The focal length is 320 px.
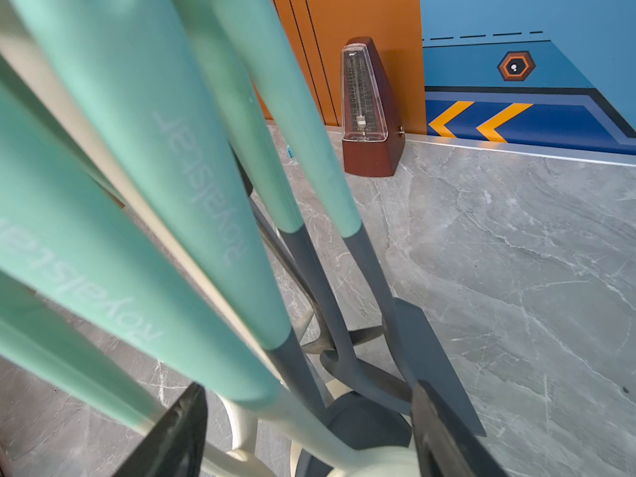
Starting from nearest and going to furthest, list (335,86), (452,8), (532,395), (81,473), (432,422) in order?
1. (432,422)
2. (532,395)
3. (81,473)
4. (452,8)
5. (335,86)

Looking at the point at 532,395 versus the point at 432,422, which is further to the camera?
the point at 532,395

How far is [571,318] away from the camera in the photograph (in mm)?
362

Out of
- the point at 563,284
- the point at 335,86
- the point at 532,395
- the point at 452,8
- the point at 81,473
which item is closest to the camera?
the point at 532,395

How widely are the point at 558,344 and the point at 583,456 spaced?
91 mm

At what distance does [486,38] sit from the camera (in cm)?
46.0

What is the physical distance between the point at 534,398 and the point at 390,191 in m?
0.315

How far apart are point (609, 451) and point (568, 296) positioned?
137 millimetres

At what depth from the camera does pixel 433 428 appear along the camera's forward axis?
8.5 centimetres

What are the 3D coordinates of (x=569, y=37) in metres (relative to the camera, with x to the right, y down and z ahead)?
(0.328, -0.245, 0.414)

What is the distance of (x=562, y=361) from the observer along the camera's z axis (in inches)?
13.46

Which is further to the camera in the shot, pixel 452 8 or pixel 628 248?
pixel 452 8

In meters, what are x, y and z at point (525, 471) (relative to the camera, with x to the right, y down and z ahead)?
(0.180, 0.188, 0.303)

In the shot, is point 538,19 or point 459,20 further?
point 459,20

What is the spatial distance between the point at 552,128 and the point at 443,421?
0.580 meters

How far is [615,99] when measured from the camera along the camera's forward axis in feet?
1.444

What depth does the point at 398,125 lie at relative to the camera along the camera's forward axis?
1.835ft

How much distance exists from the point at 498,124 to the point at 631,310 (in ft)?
1.037

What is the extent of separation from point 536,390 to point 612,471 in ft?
0.223

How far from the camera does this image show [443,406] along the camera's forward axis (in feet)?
0.283

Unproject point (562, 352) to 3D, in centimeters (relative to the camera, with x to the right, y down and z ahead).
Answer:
(24.8, 10.6, 34.5)

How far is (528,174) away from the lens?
48.6 cm

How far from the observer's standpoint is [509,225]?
445mm
